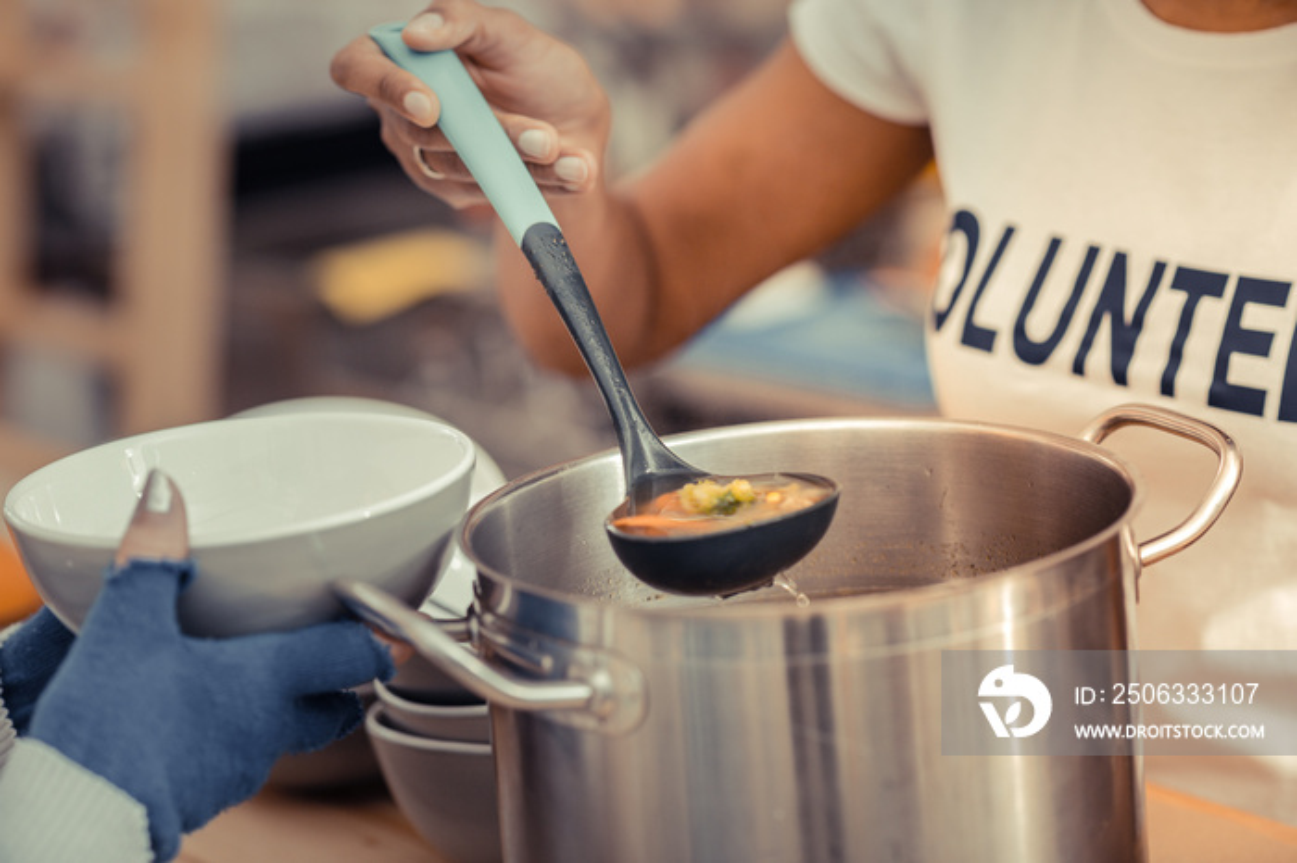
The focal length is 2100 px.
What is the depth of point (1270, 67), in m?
1.13
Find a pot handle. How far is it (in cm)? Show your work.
Location: (490, 680)
Opposite edges: (334, 591), (638, 721)
Apparent size = √((638 − 334)² + (721 − 591)²) = 331 px
Actual size ≈ 12.1 cm
Depth = focal length × actual size / apparent size = 2100 × 12.1 / 331 = 76.8 cm
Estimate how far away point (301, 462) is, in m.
0.95
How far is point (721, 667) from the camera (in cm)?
75.0
